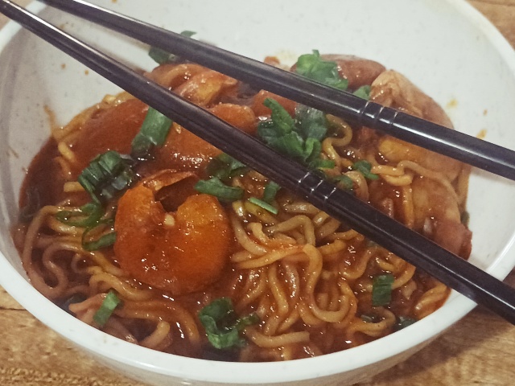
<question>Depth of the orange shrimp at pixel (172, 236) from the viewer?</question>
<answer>~24.6 cm</answer>
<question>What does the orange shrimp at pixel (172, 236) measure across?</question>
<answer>~3.7 cm</answer>
